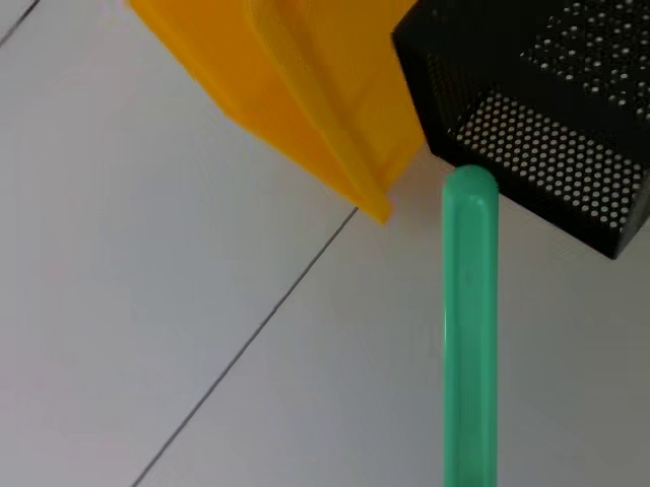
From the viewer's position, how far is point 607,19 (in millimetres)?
138

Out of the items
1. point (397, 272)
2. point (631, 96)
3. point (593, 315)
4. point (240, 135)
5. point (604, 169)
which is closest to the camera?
point (631, 96)

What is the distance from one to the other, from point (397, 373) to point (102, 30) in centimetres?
40.7

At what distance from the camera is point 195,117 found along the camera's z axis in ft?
1.597

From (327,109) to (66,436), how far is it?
316mm

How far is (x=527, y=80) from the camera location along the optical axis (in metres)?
0.140

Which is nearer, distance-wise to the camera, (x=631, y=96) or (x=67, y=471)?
(x=631, y=96)

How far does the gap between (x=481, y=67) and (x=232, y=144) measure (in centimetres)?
33.9

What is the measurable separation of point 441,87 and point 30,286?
40.7 cm

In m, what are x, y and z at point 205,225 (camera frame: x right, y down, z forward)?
(-0.082, -0.015, 0.450)

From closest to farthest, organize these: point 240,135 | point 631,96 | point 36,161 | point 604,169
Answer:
point 631,96
point 604,169
point 240,135
point 36,161

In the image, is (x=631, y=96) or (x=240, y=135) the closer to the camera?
(x=631, y=96)

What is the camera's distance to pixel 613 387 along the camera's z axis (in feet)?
1.071

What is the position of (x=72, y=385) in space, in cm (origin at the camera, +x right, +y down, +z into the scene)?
(-17.5, 10.0, 44.6)

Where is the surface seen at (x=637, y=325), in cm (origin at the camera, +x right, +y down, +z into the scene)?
(17.0, 4.2, 33.2)

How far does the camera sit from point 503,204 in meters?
0.380

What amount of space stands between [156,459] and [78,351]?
10.5 centimetres

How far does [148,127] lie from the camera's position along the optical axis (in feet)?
1.642

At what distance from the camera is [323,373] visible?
383mm

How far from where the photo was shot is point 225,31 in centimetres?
35.9

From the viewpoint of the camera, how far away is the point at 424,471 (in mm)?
345

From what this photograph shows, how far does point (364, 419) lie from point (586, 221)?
212 mm

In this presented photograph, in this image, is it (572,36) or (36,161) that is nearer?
(572,36)
